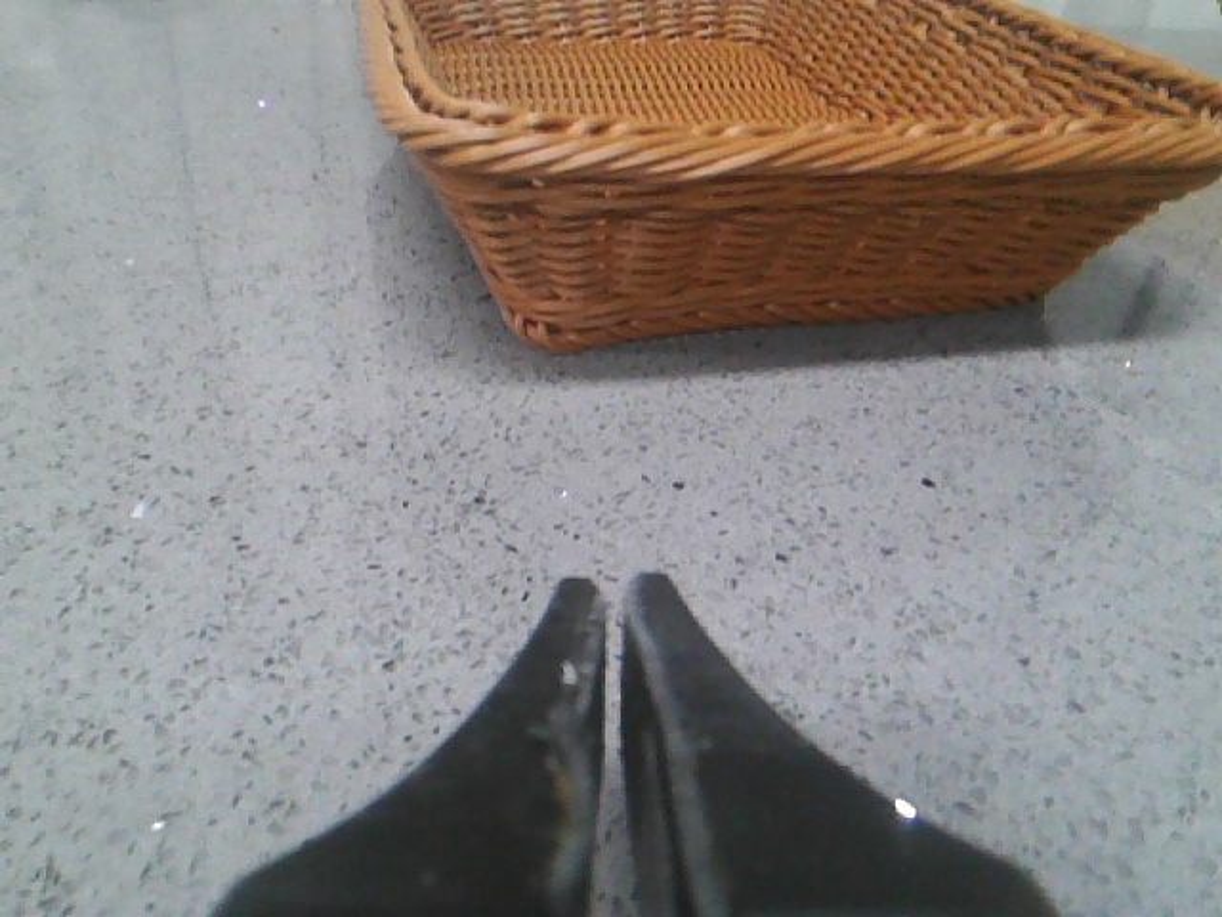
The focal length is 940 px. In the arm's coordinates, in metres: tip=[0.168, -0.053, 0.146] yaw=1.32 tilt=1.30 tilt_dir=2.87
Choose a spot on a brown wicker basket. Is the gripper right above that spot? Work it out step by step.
Brown wicker basket: at (652, 167)
Going straight down, the gripper lands at: (580, 861)
Gap right in the picture ≈ 0.006 m
Gap up in the picture ≈ 0.114 m
Picture right, in the arm's axes = (cos(yaw), sin(yaw)) = (cos(1.32), sin(1.32)) = (0.248, 0.969)
Picture up, in the arm's axes = (-sin(yaw), cos(yaw)) = (-0.969, 0.248)
Move = gap right * picture right + gap up * picture up = 0.006 * (0.248, 0.969) + 0.114 * (-0.969, 0.248) = (-0.109, 0.034) m
New position = tip + move = (0.168, -0.053) + (-0.109, 0.034) = (0.059, -0.019) m
Distance to move = sqrt((-0.109)^2 + 0.034^2) = 0.114 m
Lined up (within 0.02 m)? 0.114 >= 0.02, so no
